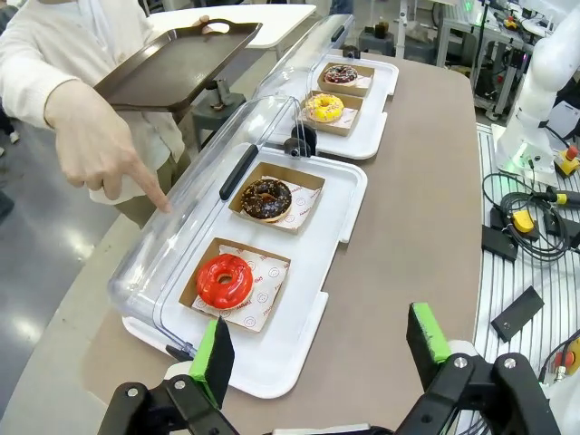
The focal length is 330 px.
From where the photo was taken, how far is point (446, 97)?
829mm

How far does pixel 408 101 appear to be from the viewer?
81.4 centimetres

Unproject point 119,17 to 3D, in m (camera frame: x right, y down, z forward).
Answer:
(-0.341, -0.410, 0.505)

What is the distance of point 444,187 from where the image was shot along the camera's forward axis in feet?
2.066

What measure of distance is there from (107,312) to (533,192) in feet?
3.534

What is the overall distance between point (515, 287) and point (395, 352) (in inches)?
16.06

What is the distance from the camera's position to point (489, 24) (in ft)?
5.683

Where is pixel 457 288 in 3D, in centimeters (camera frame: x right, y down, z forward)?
(28.3, 11.3, 49.9)

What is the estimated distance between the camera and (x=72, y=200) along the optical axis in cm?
188.5

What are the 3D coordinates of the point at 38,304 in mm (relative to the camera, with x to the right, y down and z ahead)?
(-1422, 469, 1433)

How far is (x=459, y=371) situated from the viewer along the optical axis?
8.2 cm

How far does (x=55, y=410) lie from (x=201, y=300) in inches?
52.61

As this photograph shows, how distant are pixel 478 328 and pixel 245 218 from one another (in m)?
0.527

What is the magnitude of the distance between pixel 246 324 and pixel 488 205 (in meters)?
0.692

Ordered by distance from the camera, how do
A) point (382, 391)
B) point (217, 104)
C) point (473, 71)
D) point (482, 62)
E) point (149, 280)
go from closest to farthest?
1. point (149, 280)
2. point (382, 391)
3. point (217, 104)
4. point (473, 71)
5. point (482, 62)

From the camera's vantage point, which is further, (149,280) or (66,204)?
(66,204)

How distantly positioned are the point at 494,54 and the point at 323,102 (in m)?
2.579

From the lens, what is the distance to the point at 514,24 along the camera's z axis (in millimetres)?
1722

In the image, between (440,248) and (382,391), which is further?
(440,248)

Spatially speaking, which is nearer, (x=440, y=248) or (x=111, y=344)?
(x=111, y=344)

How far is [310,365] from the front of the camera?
17.70 inches

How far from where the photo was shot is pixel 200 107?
5.857 ft

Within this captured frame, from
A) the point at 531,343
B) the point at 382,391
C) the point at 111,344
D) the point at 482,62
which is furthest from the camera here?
the point at 482,62
